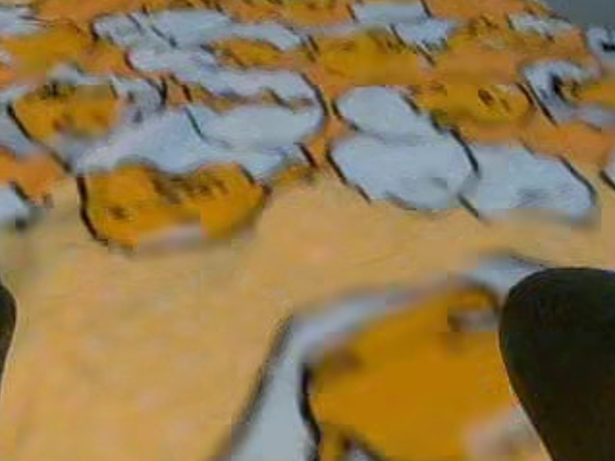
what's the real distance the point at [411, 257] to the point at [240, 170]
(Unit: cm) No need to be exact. roughly 15cm
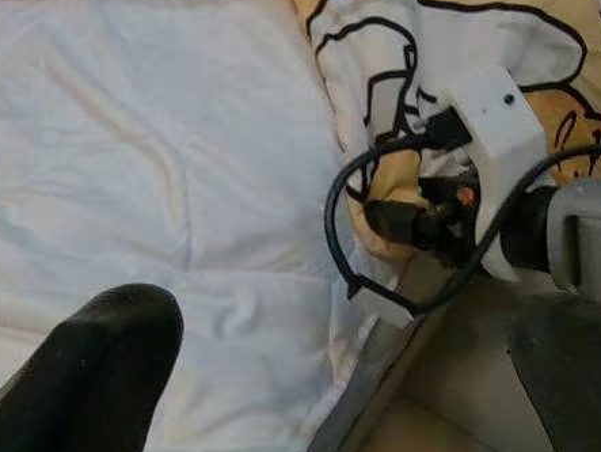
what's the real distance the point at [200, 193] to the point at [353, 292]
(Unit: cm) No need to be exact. roughly 10cm
